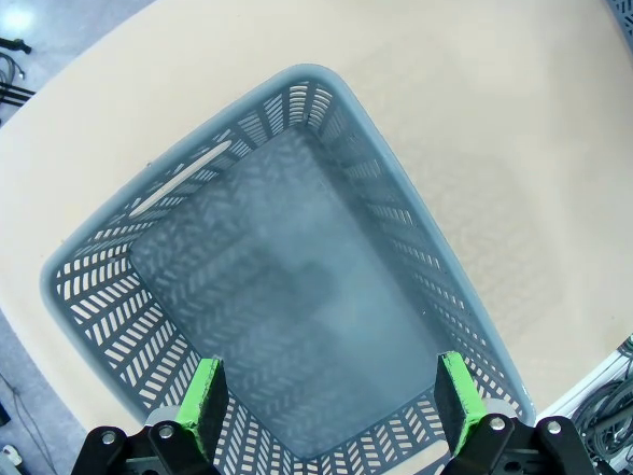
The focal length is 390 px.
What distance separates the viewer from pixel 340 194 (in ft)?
1.075

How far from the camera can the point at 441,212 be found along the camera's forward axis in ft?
1.114

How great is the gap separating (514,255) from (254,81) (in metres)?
0.293

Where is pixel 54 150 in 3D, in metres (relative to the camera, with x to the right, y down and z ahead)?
(-0.250, -0.084, 0.306)

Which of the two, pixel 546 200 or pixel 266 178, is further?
pixel 546 200

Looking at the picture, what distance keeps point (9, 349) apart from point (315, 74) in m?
1.728

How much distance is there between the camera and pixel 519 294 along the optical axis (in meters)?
0.358

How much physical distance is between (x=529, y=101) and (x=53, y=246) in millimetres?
488

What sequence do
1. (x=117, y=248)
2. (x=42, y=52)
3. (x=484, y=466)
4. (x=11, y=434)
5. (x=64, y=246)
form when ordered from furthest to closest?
(x=11, y=434)
(x=42, y=52)
(x=117, y=248)
(x=64, y=246)
(x=484, y=466)

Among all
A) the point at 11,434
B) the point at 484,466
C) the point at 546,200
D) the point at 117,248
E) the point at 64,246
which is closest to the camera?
the point at 484,466

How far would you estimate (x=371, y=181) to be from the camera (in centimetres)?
25.5

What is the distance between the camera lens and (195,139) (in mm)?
194

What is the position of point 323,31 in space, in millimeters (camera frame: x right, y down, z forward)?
(6, -180, 309)

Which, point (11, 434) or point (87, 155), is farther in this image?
point (11, 434)

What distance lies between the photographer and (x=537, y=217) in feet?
1.138

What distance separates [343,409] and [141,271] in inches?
9.20

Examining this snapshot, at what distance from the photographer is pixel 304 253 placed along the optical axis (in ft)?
1.094

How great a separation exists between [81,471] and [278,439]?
32.7 cm

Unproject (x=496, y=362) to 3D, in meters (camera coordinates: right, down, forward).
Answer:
(0.123, 0.085, 0.237)

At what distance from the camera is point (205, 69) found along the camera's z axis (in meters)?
0.307

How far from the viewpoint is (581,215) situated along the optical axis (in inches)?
13.82

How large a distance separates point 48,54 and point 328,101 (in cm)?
141.1

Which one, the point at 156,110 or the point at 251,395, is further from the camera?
the point at 251,395
